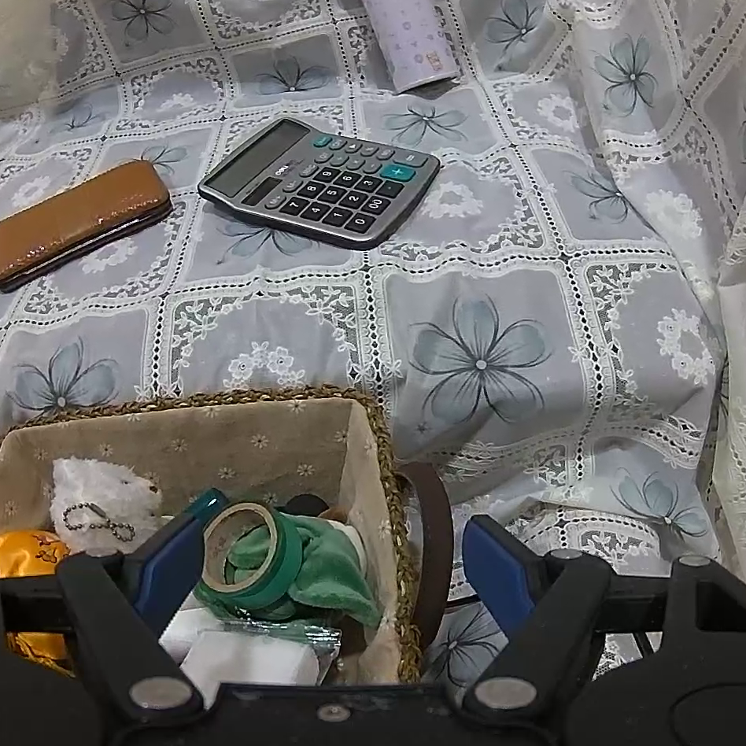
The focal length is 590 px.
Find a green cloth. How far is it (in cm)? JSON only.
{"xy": [328, 582], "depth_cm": 23.5}
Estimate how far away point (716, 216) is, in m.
0.311
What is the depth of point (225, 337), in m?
0.322
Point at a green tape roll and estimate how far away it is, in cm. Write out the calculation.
Position in the image: (275, 575)
Edge pixels: (242, 609), (260, 504)
Size in pixels = √((260 - 242)² + (609 - 504)²) = 107 px
Real size ≈ 4.6 cm
Distance from the camera = focal length × real size / size in pixels = 590 × 4.6 / 107 = 25.4 cm
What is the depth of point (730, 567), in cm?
30.0
